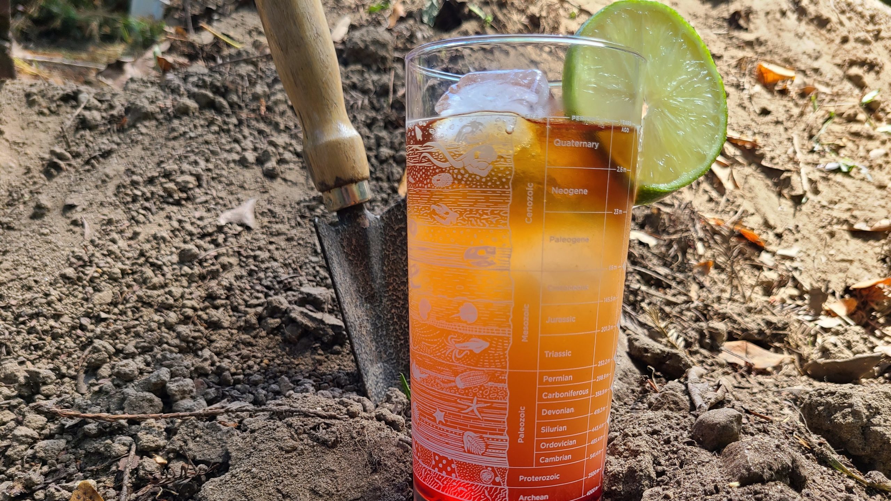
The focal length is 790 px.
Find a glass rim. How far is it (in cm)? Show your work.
Location: (511, 40)
Opposite edges: (405, 54), (646, 58)
Size in the image = sqrt((646 - 405)^2 + (58 - 54)^2) = 241 px
Real size ≈ 7.5 cm
Depth = focal length * real size / size in the image = 790 * 7.5 / 241 = 24.6 cm
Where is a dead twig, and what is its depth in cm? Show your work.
Location: (182, 415)
Opposite edges: (35, 410), (345, 415)
Size in the image = sqrt((345 - 35)^2 + (415 - 410)^2) = 310 px
Real size ≈ 13.1 cm
Depth = focal length * real size / size in the image = 790 * 13.1 / 310 = 33.4 cm
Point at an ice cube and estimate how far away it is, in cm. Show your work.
Location: (498, 94)
Opposite edges: (439, 98), (550, 90)
Size in the image = sqrt((550 - 439)^2 + (98 - 90)^2) = 111 px
Real size ≈ 3.5 cm
Depth = focal length * real size / size in the image = 790 * 3.5 / 111 = 24.9 cm
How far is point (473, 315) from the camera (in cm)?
24.6
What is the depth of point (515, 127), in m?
0.239
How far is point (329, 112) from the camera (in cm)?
40.0
